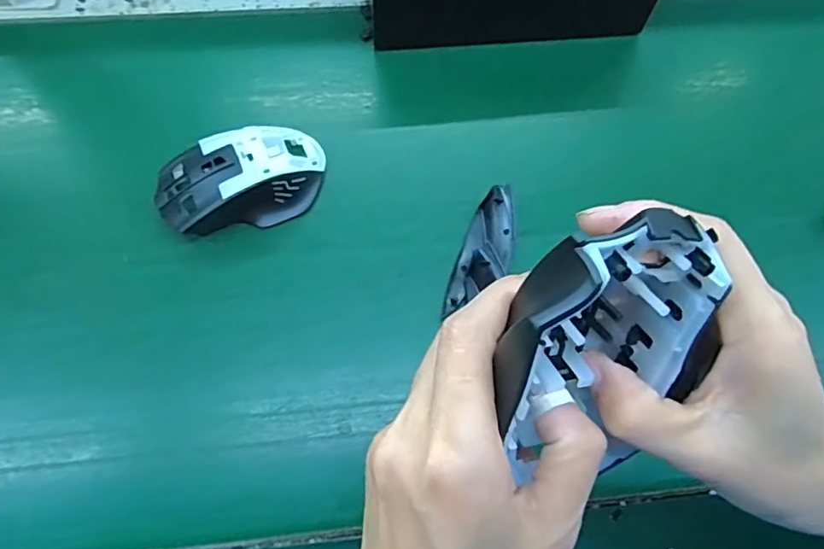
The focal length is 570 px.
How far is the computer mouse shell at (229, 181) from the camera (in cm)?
38.7
